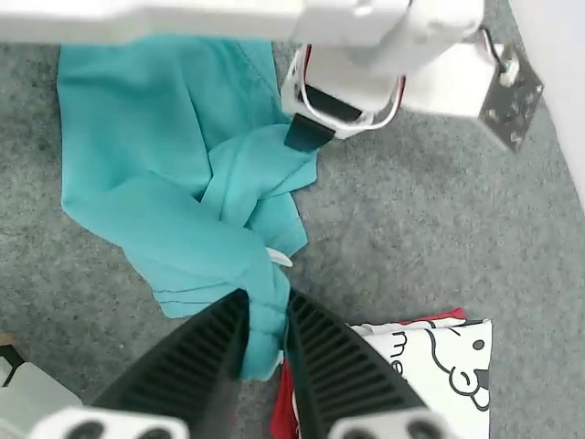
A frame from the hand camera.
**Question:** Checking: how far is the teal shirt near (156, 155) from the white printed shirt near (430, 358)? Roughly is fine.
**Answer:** About 25 centimetres, straight-line.

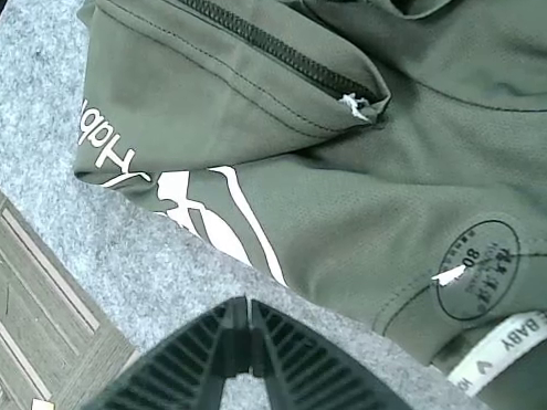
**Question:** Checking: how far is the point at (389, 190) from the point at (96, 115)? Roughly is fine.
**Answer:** About 15 centimetres, straight-line.

